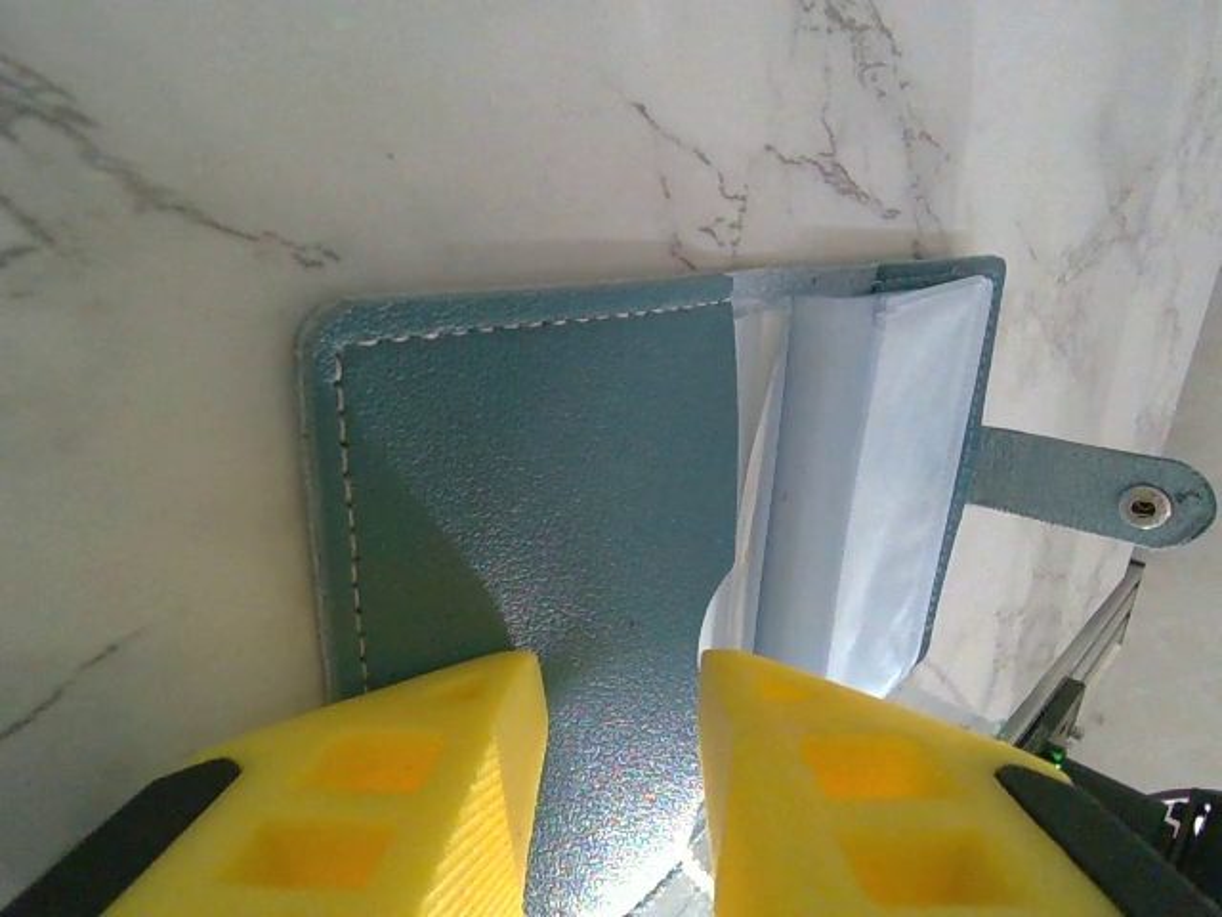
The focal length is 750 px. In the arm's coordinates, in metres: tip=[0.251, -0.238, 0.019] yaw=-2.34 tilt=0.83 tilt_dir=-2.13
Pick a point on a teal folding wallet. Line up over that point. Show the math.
Teal folding wallet: pixel (535, 480)
Spot straight below the gripper: (575, 663)
Gap right in the image ~ -0.005 m
Gap up in the image ~ 0.028 m
Image right, in the arm's axes = (cos(yaw), sin(yaw)) = (cos(-2.34), sin(-2.34)) = (-0.696, -0.718)
Image up, in the arm's axes = (-sin(yaw), cos(yaw)) = (0.718, -0.696)
Move = gap right * image right + gap up * image up = -0.005 * (-0.696, -0.718) + 0.028 * (0.718, -0.696) = (0.024, -0.016) m
Goal = tip + move = (0.251, -0.238) + (0.024, -0.016) = (0.275, -0.254) m
Distance to move = sqrt(0.024**2 + (-0.016)**2) = 0.029 m
Lined up already (within 0.02 m)? 0.029 >= 0.02, so no
